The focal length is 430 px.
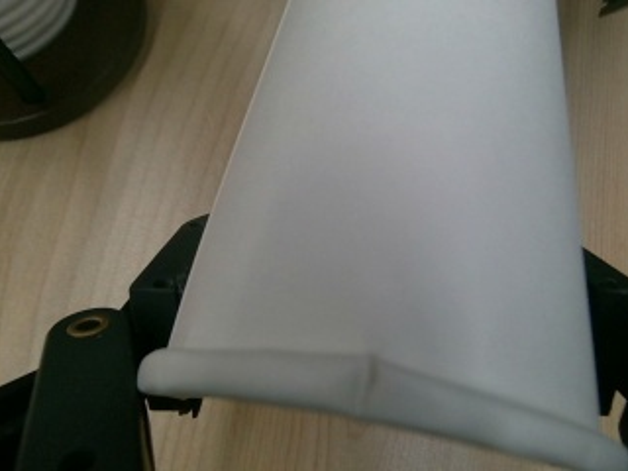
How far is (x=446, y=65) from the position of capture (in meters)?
0.075

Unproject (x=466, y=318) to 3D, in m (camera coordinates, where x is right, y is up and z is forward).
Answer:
(0.023, -0.012, 0.064)

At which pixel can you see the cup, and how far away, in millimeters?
[393, 197], 70 millimeters

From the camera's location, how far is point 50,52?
0.152m

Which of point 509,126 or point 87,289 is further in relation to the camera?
point 87,289

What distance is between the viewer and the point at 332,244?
0.228 feet

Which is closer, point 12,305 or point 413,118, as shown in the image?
point 413,118

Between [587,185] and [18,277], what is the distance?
228 millimetres

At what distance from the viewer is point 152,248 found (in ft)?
0.502

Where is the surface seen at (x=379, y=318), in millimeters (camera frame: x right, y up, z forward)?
(10, -13, 64)

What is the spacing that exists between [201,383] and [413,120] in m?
0.054

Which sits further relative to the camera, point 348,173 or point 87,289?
point 87,289

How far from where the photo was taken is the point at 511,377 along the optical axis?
0.200 feet

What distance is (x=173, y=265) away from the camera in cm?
8.1

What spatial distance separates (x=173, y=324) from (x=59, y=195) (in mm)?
107

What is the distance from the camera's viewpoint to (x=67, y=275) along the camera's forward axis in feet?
0.482

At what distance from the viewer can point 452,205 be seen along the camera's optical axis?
69 millimetres

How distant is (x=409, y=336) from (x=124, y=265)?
0.119 m
